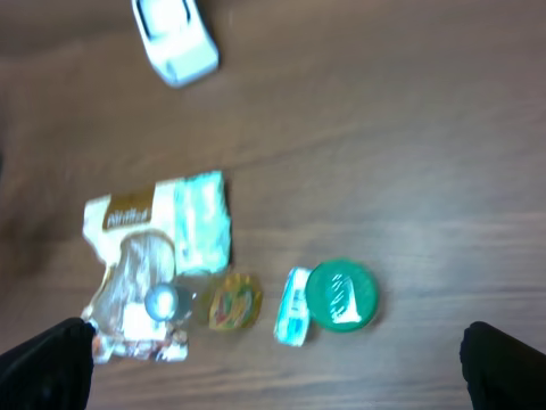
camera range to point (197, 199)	47.3 centimeters
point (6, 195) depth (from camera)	64.8 centimeters
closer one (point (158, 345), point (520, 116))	point (520, 116)
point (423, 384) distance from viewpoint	35.9 centimeters
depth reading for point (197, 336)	45.7 centimeters
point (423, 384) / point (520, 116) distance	30.1 centimeters
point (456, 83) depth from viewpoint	42.5 centimeters
